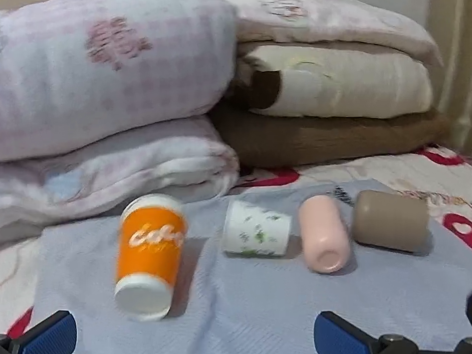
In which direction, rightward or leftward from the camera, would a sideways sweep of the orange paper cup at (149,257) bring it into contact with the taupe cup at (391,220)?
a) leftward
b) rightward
b
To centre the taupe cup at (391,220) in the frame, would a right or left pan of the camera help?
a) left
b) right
b
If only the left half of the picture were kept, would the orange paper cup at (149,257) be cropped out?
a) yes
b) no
b
